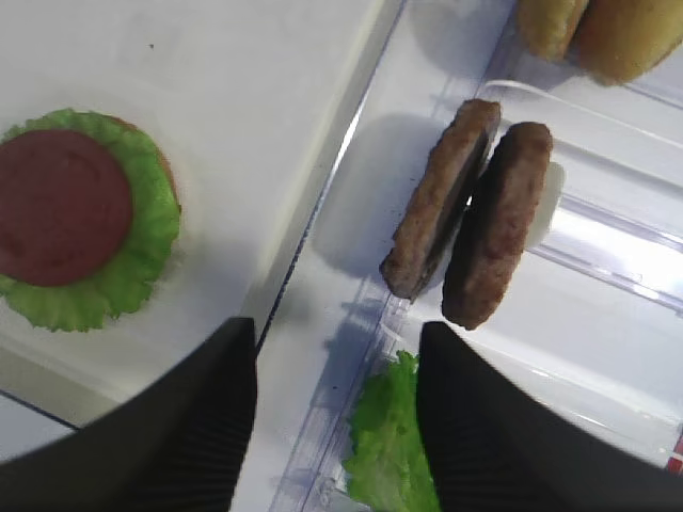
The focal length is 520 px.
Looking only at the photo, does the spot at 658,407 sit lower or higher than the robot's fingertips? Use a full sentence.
In the photo, the spot at 658,407 appears lower than the robot's fingertips.
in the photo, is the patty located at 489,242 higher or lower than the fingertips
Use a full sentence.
In the photo, the patty located at 489,242 appears higher than the fingertips.
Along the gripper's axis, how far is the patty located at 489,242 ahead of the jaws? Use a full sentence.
Looking down the gripper's axis, the fingertips are behind the patty located at 489,242 by 6.8 centimeters.
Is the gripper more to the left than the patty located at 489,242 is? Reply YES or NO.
YES
